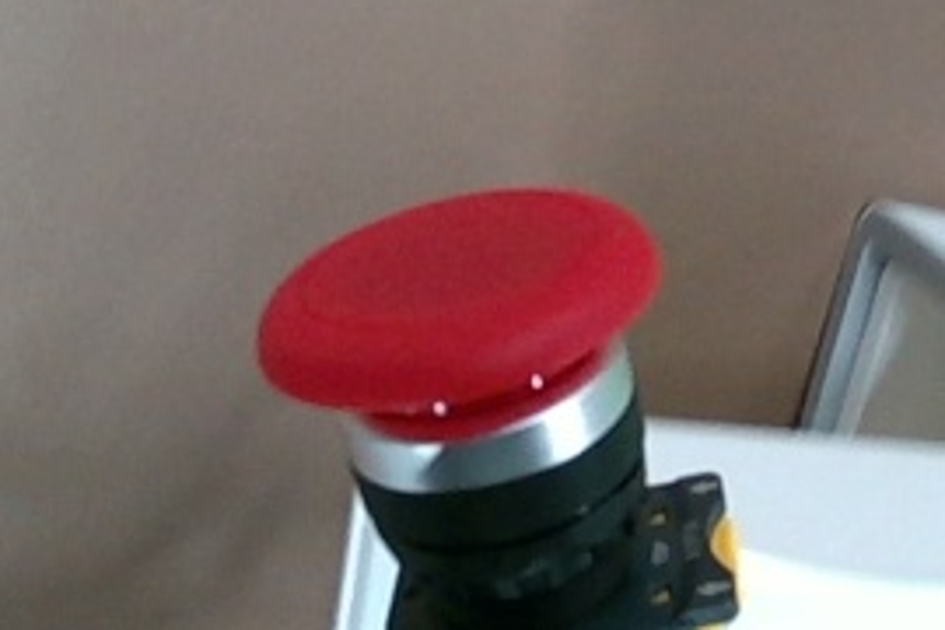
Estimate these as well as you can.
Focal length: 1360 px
To fit around the red cap, the fingers should spread 0.039m.
